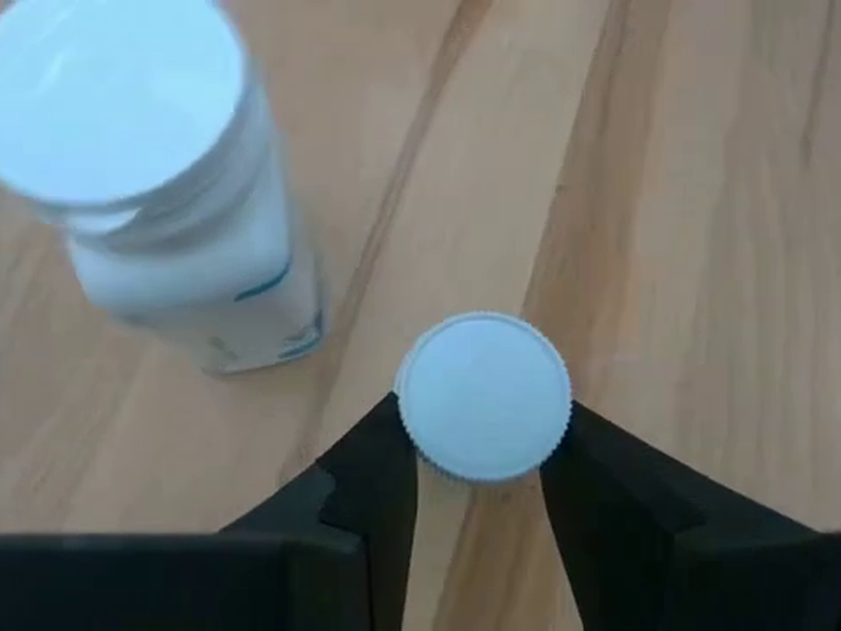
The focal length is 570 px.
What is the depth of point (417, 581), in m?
0.136
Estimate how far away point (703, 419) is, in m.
0.149
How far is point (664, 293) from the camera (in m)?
0.159
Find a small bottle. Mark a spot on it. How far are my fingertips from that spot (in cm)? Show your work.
Where the fingertips would meet: pixel (472, 420), depth: about 11.0 cm
Small bottle: pixel (484, 398), depth: about 8.3 cm
Ahead = object depth - fingertip depth = 8.3 - 11.0 = -2.7 cm
Right of the fingertips: about -0.1 cm
Down from the fingertips: about -0.8 cm
Total distance = sqrt(ahead^2 + right^2 + down^2) = sqrt((-2.7)^2 + (-0.1)^2 + (-0.8)^2) = 2.8 cm
